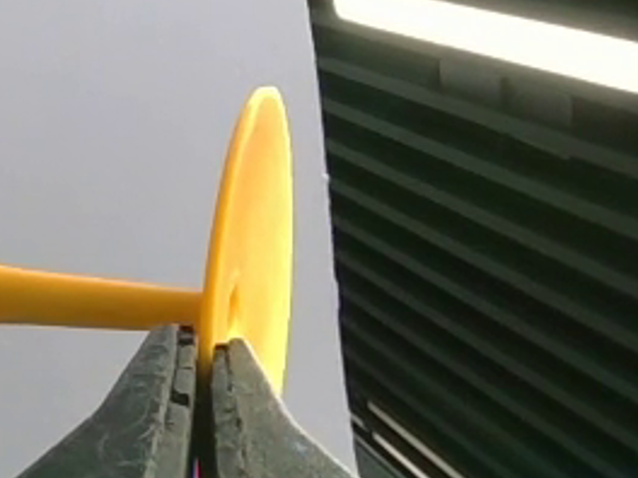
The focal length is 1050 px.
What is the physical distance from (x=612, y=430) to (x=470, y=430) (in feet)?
2.18

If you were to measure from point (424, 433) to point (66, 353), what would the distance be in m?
2.93

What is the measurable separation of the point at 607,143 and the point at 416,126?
2.505 ft

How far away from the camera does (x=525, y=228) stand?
2.74 m

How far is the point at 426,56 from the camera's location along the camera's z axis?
9.424 ft

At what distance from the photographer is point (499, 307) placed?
3009 mm

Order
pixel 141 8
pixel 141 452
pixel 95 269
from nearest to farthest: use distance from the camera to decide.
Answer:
1. pixel 141 452
2. pixel 141 8
3. pixel 95 269

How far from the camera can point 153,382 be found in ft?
0.38

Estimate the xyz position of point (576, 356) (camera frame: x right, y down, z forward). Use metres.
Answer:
(0.652, 0.300, 2.758)

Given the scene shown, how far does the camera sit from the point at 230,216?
0.471 ft

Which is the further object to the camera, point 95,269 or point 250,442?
point 95,269

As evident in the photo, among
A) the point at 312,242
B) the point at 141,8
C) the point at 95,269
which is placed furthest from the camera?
the point at 312,242

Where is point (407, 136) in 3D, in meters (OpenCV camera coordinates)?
(0.252, -0.302, 3.115)

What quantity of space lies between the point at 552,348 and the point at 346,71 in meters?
1.05

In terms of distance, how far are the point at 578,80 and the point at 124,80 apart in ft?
5.86

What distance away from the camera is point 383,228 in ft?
11.09

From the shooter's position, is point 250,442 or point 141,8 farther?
point 141,8

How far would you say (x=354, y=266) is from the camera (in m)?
3.58

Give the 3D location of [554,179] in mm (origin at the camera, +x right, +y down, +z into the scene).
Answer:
(567, -145, 2613)

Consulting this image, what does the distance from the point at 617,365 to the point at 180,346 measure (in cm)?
268.3

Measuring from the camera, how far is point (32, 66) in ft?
2.20

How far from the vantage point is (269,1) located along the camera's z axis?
733mm

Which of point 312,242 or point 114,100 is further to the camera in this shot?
point 312,242
